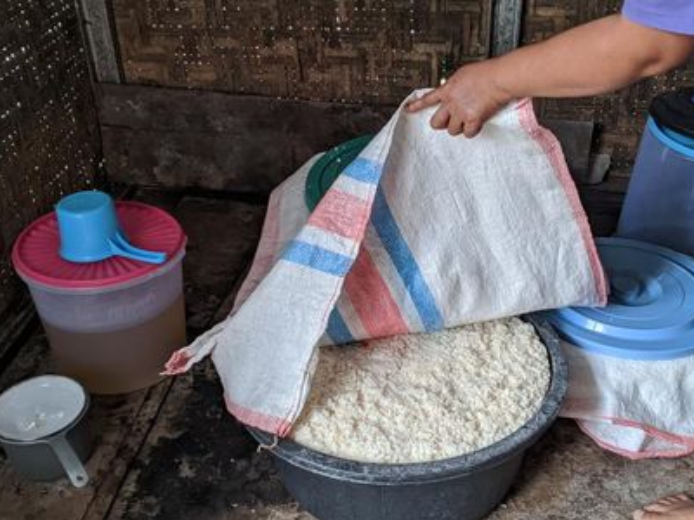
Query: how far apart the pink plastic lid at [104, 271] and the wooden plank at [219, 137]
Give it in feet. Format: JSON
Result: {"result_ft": 2.5}
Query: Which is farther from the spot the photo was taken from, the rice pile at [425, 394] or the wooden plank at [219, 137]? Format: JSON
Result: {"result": "wooden plank"}
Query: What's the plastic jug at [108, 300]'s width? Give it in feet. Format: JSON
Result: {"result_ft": 1.1}
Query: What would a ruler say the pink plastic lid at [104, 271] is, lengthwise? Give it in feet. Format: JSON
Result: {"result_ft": 1.0}
